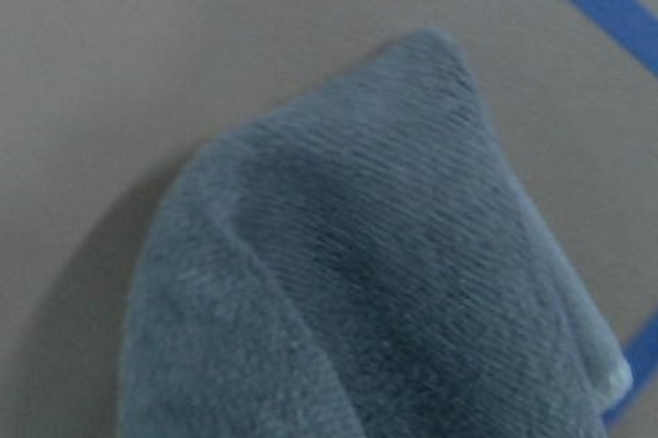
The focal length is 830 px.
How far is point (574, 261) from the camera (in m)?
0.191
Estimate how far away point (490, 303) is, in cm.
17.1
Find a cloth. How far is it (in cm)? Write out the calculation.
Location: (371, 360)
Endpoints: (131, 291), (587, 291)
Size in the image = 587 − 131 = 456 px
Physical size ≈ 10.1 cm
Distance from the camera = focal length × physical size / size in the image = 830 × 10.1 / 456 = 18.4 cm
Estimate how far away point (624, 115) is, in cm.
18.9
